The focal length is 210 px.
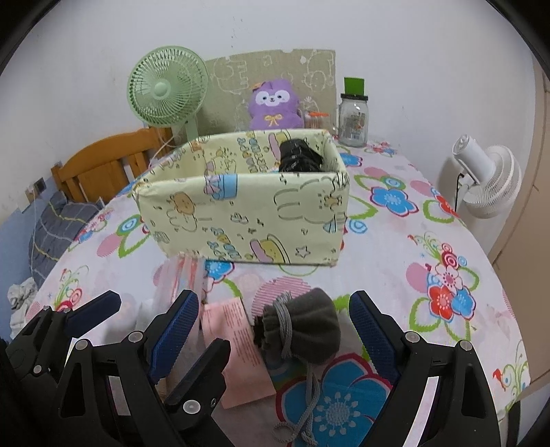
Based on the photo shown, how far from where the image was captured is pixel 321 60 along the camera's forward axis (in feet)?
1.477

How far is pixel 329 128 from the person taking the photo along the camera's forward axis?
542mm

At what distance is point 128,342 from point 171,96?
50.1cm

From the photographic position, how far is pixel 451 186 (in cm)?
62.3

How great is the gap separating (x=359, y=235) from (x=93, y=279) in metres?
0.357

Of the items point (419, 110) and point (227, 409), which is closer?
point (227, 409)

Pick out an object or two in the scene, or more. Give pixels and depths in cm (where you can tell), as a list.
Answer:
- pink paper slip (237, 347): 14.0 cm
- white fan (488, 179)
- pale yellow cartoon-print fabric box (248, 210): 16.6 cm
- green fan (168, 93): 35.7 cm
- purple plush (273, 103): 47.1 cm
- glass jar (354, 117)

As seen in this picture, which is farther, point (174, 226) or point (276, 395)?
point (174, 226)

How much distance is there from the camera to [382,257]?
0.205 m

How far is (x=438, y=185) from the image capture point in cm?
63.9

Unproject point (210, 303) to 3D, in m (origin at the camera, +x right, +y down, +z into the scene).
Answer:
(-0.058, 0.063, 0.184)

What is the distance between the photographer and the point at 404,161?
0.418m

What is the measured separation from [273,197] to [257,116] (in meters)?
0.441

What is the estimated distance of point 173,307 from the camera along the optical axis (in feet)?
0.300

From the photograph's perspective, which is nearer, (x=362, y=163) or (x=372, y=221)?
(x=372, y=221)

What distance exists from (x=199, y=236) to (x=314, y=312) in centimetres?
12.7

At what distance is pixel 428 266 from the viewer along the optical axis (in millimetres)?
187

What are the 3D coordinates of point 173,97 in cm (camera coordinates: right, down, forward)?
(-22.8, -31.5, 36.7)
